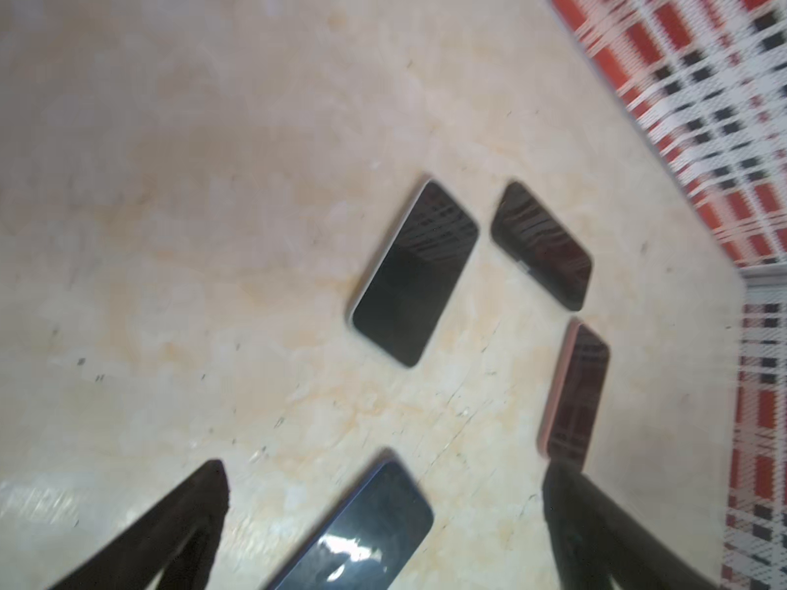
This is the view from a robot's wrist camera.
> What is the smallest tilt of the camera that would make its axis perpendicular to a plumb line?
roughly 60°
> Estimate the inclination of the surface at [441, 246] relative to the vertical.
roughly 89°
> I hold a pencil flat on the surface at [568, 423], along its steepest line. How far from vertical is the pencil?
roughly 89°
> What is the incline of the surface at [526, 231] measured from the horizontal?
roughly 1°
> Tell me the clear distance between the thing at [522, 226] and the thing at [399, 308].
roughly 0.030 m
